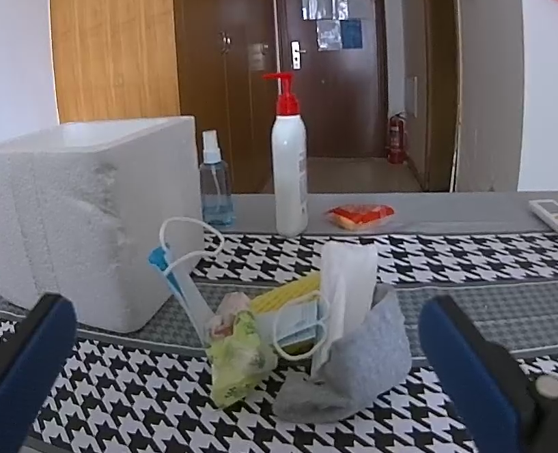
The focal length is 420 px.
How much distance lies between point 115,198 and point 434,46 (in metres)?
2.794

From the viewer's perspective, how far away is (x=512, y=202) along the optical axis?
586 mm

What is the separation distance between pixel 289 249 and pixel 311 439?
0.916 ft

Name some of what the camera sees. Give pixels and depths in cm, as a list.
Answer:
- dark brown entrance door (328, 55): 368.9 cm
- red fire extinguisher (395, 138): 369.7 cm

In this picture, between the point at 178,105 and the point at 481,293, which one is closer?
the point at 481,293

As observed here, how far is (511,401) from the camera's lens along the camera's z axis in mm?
69

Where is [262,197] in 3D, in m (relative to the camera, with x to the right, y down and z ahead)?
(-0.026, -0.046, 0.663)

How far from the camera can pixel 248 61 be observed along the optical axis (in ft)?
8.628

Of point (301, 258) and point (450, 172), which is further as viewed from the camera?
point (450, 172)

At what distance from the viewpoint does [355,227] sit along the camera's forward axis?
522 millimetres

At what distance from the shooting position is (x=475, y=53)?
169.0cm

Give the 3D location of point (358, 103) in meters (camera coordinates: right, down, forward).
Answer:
(0.768, -1.157, 3.819)

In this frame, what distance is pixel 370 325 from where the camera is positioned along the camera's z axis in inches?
9.62

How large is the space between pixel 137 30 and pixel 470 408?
166.6 cm

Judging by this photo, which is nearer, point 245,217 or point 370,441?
point 370,441

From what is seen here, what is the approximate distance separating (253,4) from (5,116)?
2074 millimetres

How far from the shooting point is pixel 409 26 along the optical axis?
124.91 inches

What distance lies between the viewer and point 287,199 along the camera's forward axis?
50.8 centimetres
